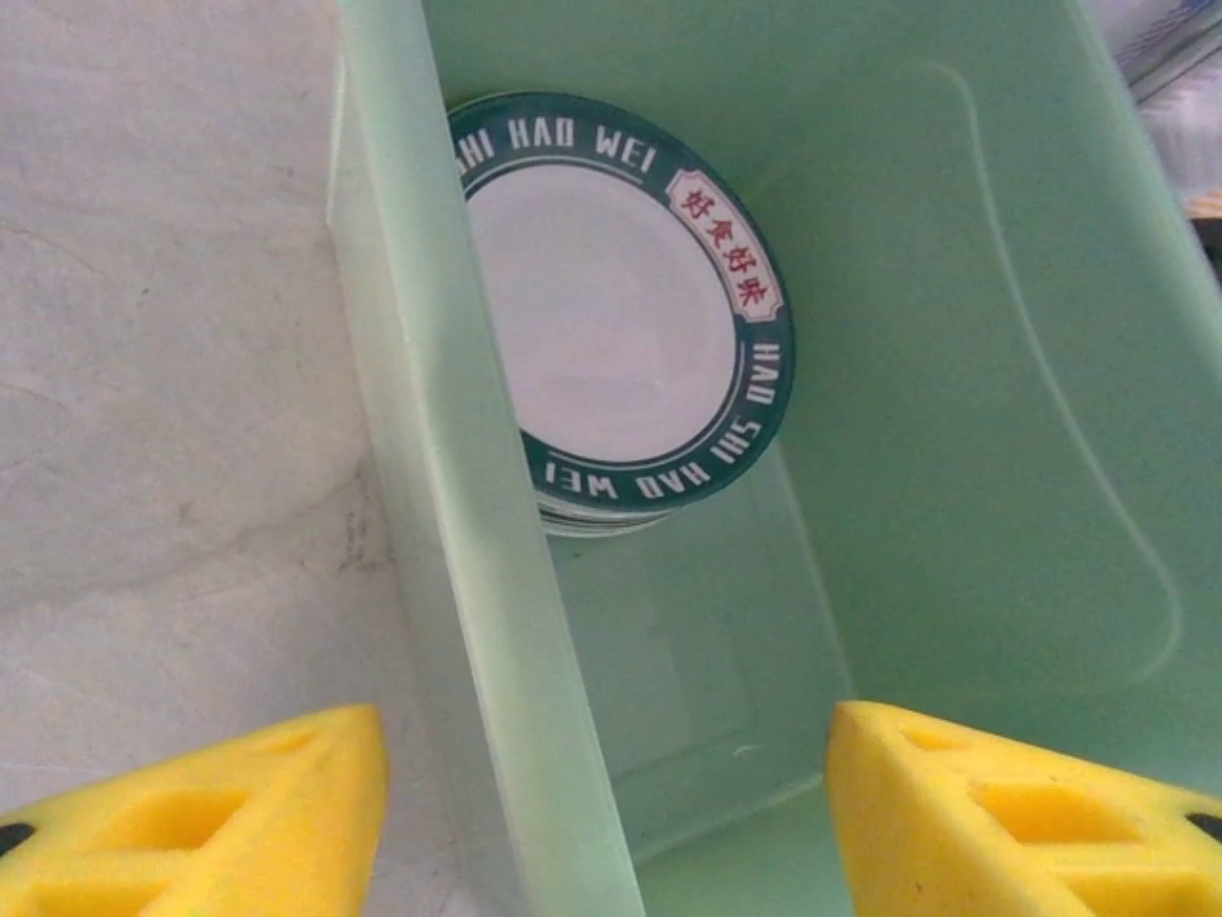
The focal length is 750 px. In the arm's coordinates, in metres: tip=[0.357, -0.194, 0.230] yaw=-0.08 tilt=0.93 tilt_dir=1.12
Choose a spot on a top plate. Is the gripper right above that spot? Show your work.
Top plate: pixel (621, 306)
Going straight down, the gripper lands at: (550, 747)
Gap right in the picture ≈ 0.085 m
Gap up in the picture ≈ 0.181 m
Picture right, in the arm's axes = (cos(yaw), sin(yaw)) = (cos(-0.08), sin(-0.08)) = (0.997, -0.080)
Picture up, in the arm's axes = (-sin(yaw), cos(yaw)) = (0.080, 0.997)
Move = gap right × picture right + gap up × picture up = 0.085 × (0.997, -0.080) + 0.181 × (0.080, 0.997) = (0.099, 0.174) m
New position = tip + move = (0.357, -0.194) + (0.099, 0.174) = (0.456, -0.020) m
Distance to move = √(0.099² + 0.174²) = 0.200 m
Lined up (within 0.02 m)? 0.200 ≥ 0.02, so no
